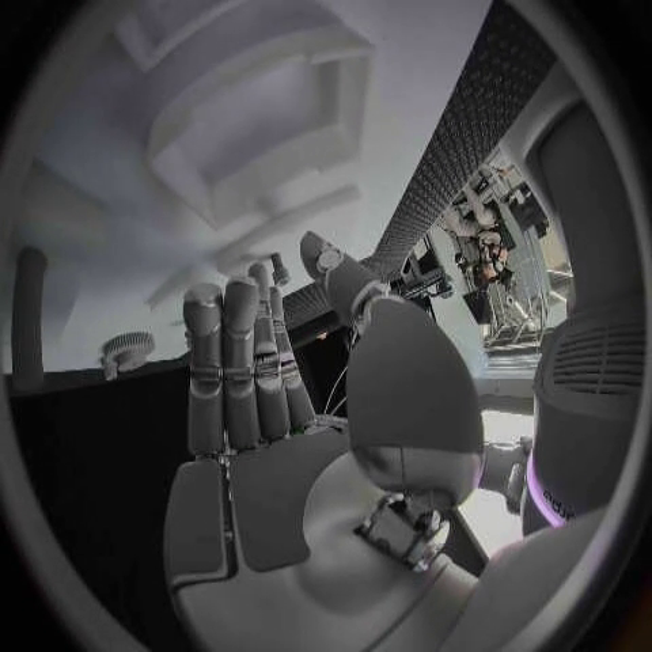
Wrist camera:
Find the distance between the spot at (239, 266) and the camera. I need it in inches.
5.2 in
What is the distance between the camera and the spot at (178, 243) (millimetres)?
81 mm
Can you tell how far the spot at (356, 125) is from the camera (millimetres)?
63 mm
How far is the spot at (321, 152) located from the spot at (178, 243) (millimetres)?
87 mm
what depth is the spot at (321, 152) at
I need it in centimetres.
7.2 cm
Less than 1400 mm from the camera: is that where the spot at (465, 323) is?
No
